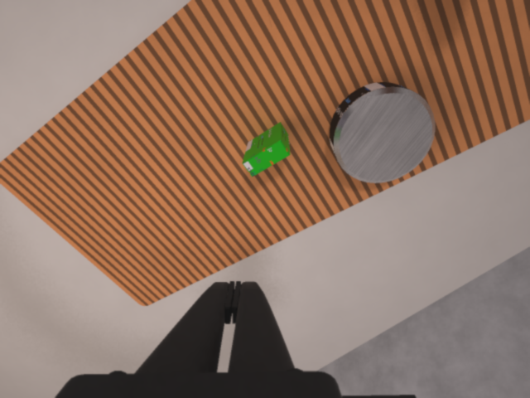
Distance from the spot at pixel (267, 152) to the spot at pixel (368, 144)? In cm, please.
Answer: 8.9
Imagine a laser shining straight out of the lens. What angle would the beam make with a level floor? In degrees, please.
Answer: 61
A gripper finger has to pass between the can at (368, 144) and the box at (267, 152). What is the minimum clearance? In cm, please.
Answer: 3.9
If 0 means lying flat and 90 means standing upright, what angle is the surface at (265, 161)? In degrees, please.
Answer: 0
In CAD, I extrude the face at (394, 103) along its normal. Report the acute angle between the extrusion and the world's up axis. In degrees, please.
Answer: 0
